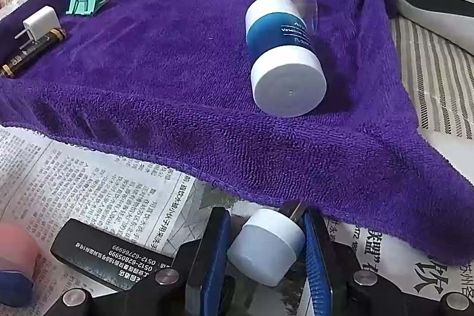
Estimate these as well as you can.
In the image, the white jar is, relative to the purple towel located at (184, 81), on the right.
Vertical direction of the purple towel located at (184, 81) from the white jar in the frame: up
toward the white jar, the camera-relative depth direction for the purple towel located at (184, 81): closer
